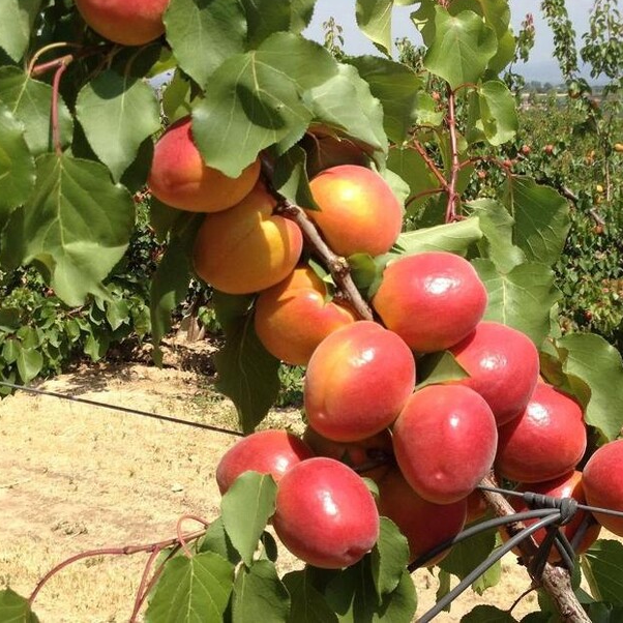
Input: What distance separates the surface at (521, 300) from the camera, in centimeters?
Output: about 77 centimeters
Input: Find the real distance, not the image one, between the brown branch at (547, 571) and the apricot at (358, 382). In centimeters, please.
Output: about 16 centimeters
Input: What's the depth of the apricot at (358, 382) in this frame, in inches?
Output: about 25 inches
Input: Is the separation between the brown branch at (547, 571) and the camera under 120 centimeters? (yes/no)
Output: yes
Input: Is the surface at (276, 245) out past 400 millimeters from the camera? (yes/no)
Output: yes
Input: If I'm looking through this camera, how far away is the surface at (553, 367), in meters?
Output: about 0.76 meters
